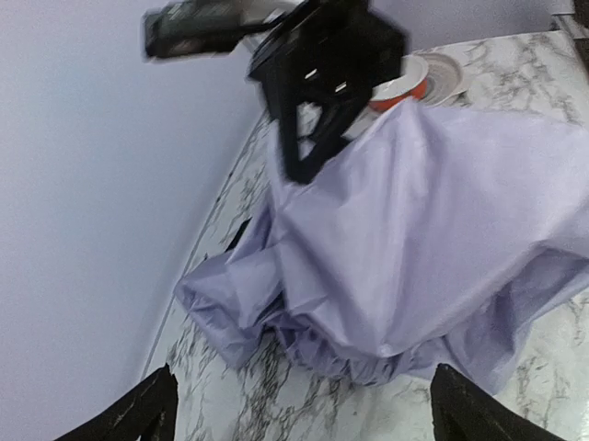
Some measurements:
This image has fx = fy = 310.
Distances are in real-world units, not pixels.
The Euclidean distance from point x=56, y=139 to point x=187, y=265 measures 37 cm.
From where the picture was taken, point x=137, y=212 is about 57 cm away.
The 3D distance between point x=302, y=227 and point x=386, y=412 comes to 23 cm.
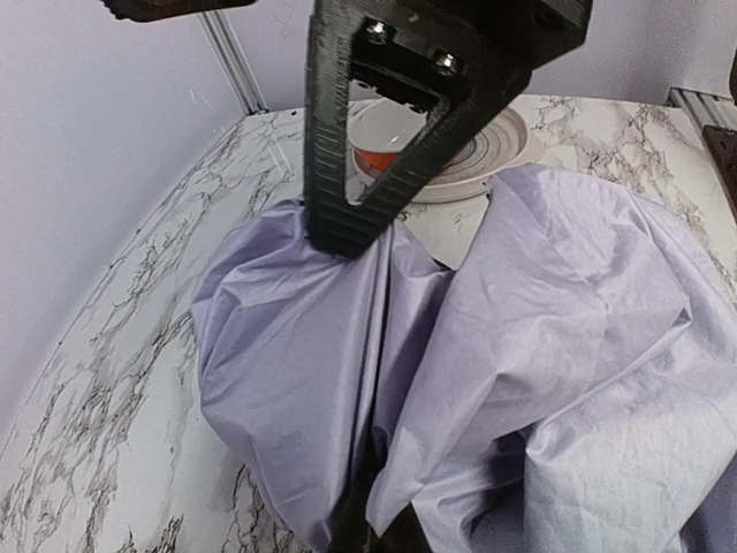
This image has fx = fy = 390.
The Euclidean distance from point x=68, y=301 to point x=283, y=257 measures 51 cm.
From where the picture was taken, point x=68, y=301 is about 43 cm away.
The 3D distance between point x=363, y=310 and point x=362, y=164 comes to 29 cm.
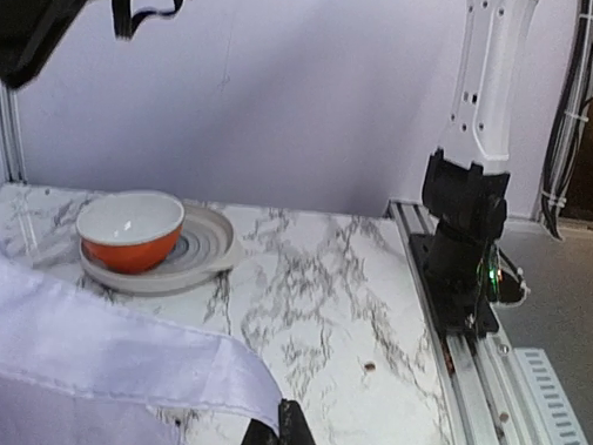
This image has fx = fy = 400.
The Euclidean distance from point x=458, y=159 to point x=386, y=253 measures 17 cm.
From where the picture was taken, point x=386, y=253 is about 49 cm away.
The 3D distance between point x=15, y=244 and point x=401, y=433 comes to 49 cm.
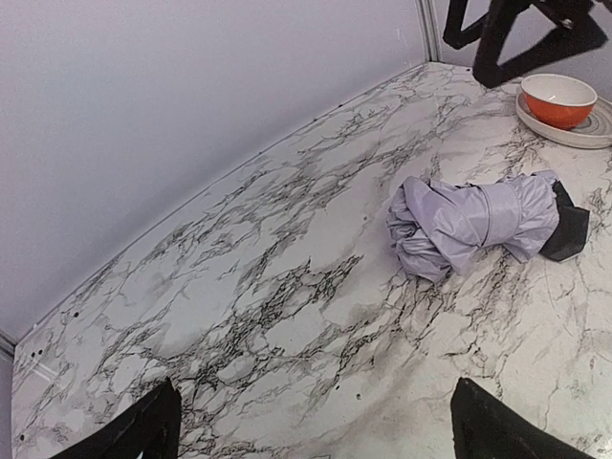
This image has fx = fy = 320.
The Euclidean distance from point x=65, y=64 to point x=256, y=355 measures 49 cm.
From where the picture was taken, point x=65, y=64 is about 34 cm away.
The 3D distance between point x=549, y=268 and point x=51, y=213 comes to 68 cm.
